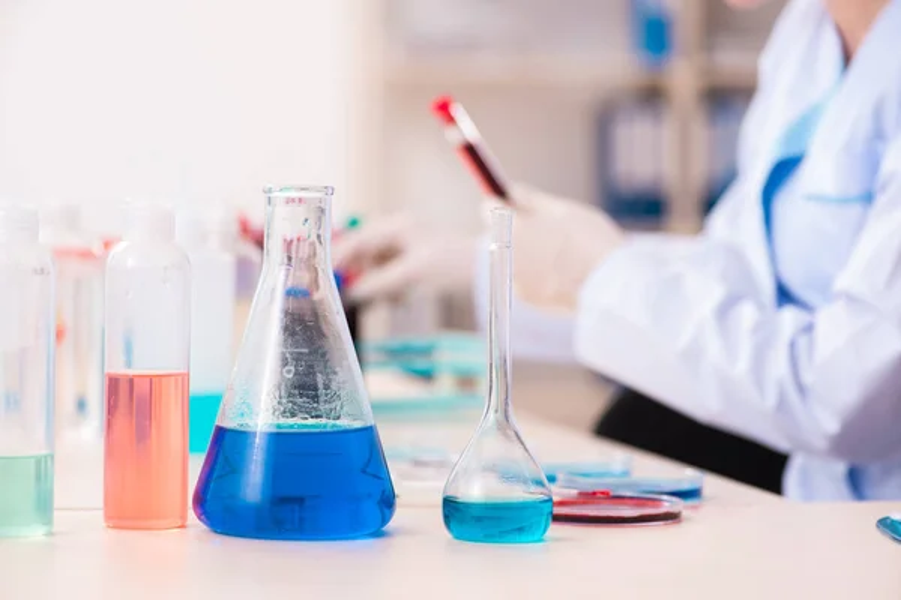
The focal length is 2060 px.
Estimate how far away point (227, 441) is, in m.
1.002
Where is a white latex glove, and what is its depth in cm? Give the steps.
Position in the image: (403, 258)
Edges: (332, 257), (475, 260)
Apparent size = √((475 - 332)² + (260 - 257)²) = 143 px
True size ≈ 13.8 cm
Depth = focal length · true size / apparent size = 2060 · 13.8 / 143 = 198.8 cm
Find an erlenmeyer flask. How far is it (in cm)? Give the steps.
Position in the image: (296, 401)
Edges: (293, 539), (299, 188)
Apparent size = √((299 - 293)² + (539 - 188)²) = 351 px
True size ≈ 17.2 cm
Depth = focal length · true size / apparent size = 2060 · 17.2 / 351 = 100.9 cm
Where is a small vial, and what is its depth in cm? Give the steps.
Position in the image: (146, 375)
Edges: (143, 528), (149, 204)
Apparent size = √((149 - 143)² + (528 - 204)²) = 324 px
True size ≈ 16.1 cm
Depth = focal length · true size / apparent size = 2060 · 16.1 / 324 = 102.4 cm
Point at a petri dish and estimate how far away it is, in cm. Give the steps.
Position in the image: (640, 485)
Edges: (556, 482), (703, 488)
Apparent size = √((703 - 556)² + (488 - 482)²) = 147 px
True size ≈ 8.3 cm
Depth = focal length · true size / apparent size = 2060 · 8.3 / 147 = 116.3 cm
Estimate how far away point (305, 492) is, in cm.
98.9
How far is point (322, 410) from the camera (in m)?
1.006
